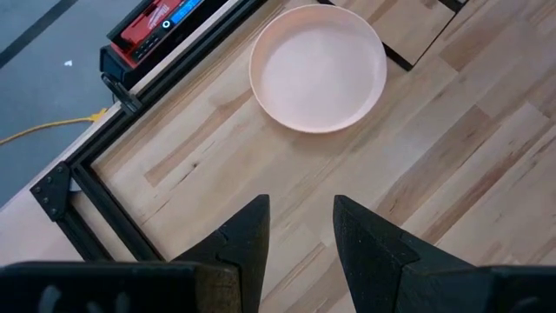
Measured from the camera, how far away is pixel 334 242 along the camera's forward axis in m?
0.37

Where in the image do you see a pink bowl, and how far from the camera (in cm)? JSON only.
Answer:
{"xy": [317, 64], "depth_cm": 40.4}

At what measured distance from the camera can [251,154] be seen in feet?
1.29

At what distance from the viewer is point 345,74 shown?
1.306 feet

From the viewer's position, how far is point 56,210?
37.8 centimetres

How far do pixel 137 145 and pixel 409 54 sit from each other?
412 mm

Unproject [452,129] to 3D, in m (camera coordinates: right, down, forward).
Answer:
(0.232, -0.039, 0.375)

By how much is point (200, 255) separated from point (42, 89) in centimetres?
181.7

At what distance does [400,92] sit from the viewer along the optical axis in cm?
38.9

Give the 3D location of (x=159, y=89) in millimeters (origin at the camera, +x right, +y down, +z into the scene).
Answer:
(-173, -99, 403)

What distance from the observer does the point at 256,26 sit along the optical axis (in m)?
0.42

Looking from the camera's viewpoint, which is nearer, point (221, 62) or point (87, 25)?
point (221, 62)

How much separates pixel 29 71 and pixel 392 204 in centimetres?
184.1

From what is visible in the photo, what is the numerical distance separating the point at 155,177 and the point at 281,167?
7.05 inches

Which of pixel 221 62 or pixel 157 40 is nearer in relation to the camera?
pixel 221 62

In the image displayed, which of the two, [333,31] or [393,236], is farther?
[333,31]

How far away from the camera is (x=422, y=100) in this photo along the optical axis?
385 millimetres

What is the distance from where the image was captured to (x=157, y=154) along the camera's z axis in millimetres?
404
